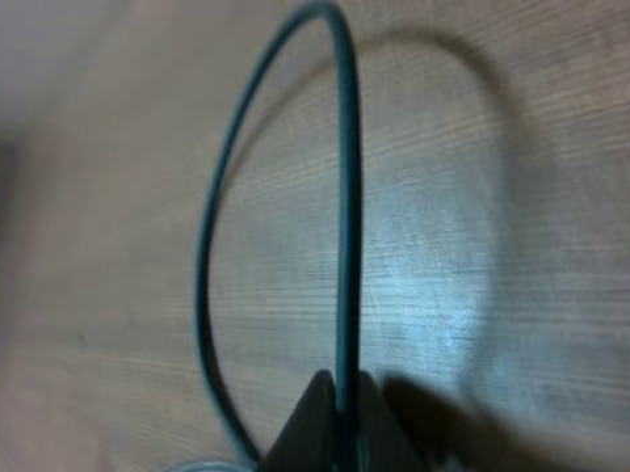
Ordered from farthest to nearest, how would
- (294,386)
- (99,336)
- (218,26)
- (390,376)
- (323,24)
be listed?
(99,336) → (218,26) → (323,24) → (294,386) → (390,376)

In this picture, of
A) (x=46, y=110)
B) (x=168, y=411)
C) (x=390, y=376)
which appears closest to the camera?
(x=390, y=376)

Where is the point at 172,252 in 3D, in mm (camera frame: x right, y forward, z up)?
(-61, 190, -7)

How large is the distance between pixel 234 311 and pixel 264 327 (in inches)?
0.71

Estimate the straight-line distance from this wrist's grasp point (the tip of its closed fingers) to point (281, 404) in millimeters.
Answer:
32

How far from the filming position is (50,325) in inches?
12.09

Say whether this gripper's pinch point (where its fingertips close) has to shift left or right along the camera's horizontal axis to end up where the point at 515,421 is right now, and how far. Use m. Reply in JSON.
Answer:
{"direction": "right", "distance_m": 0.029}

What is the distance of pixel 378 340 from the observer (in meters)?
0.10

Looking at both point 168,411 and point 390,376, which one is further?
point 168,411

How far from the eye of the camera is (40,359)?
30.8 centimetres

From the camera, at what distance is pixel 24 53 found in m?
0.43

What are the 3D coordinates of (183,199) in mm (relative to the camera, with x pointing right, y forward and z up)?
(-58, 193, 16)

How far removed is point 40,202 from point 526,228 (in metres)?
0.46

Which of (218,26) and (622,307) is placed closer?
(622,307)

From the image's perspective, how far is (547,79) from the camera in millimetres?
81

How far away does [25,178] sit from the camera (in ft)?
1.70

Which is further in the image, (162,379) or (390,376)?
(162,379)

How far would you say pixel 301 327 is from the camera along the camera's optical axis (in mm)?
120

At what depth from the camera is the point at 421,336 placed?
91 millimetres

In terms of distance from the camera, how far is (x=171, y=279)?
184mm

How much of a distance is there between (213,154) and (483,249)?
128mm

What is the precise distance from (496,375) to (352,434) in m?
0.03

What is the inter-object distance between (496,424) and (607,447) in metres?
0.02

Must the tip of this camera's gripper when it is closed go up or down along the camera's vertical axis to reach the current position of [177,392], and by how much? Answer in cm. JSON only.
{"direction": "down", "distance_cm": 2.4}

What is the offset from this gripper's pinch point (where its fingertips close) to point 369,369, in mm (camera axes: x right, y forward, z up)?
(6, 5, 3)

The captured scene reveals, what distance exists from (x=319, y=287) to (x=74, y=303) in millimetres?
223

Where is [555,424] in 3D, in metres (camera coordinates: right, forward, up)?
(0.041, 0.069, -0.032)
